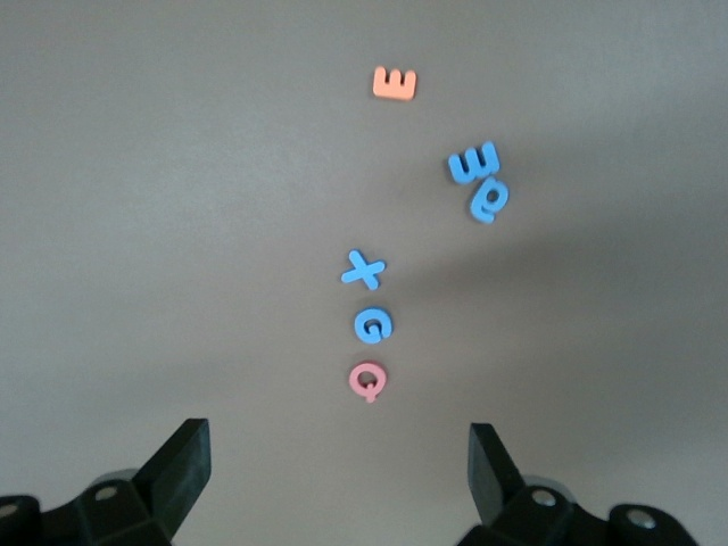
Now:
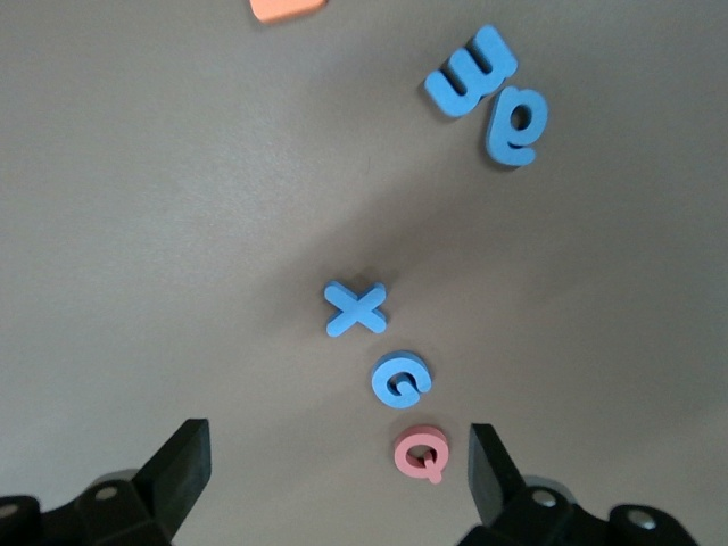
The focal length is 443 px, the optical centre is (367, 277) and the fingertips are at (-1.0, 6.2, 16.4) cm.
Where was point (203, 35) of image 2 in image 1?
[340, 89]
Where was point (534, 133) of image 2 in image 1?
[496, 207]
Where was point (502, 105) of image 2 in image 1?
[484, 186]
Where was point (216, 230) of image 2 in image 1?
[301, 194]
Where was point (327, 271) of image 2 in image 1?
[355, 242]
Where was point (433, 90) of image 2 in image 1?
[452, 164]
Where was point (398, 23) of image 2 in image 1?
[445, 123]
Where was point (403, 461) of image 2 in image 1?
[354, 379]
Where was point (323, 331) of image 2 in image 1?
[339, 277]
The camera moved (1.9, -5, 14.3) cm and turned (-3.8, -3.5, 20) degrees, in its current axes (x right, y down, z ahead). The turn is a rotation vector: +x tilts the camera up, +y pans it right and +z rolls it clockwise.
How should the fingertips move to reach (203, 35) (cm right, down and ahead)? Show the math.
Match in image 1: (340, 89)
Lens distortion: small
Corrected for the turn = (340, 89) rotated by (3.8, 3.5, -20) degrees = (297, 72)
Disparity in x = 297 - 203 = 94 px
Pixels from centre = 297 - 367 = -70 px
Depth = (focal length * move right - pixels from centre * move ahead) / disparity = (443 * 1.9 - (-70) * 14.3) / 94 = (841.7 - (-1001)) / 94 = 1842.7 / 94 = 19.6 cm
Right of the camera ≈ -7.4 cm
Down from the camera ≈ -10.9 cm
From the fingertips = (right, down, depth) - fingertips = (-7.4, -10.9, 19.6) - (-1.0, 6.2, 16.4) = (-6.4, -17.1, 3.2) cm
Between the fingers? no
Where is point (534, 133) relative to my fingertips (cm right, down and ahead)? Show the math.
Match in image 1: (496, 207)
Lens distortion: small
Corrected for the turn = (496, 207) rotated by (3.8, 3.5, -20) degrees = (489, 129)
Disparity in x = 489 - 534 = -45 px
Pixels from centre = 489 - 367 = 122 px
Depth = (focal length * move right - pixels from centre * move ahead) / disparity = (443 * 1.9 - 122 * 14.3) / (-45) = (841.7 - 1744.6) / (-45) = -902.9 / (-45) = 20.1 cm
Right of the camera = (x - centre x) * depth / focal length = (534 - 367) * 20.1 / 443 = 7.6 cm
Down from the camera = (y - centre y) * depth / focal length = (133 - 277) * 20.1 / 443 = -6.5 cm
From the fingertips = (right, down, depth) - fingertips = (7.6, -6.5, 20.1) - (-1.0, 6.2, 16.4) = (8.6, -12.7, 3.7) cm
Between the fingers? no
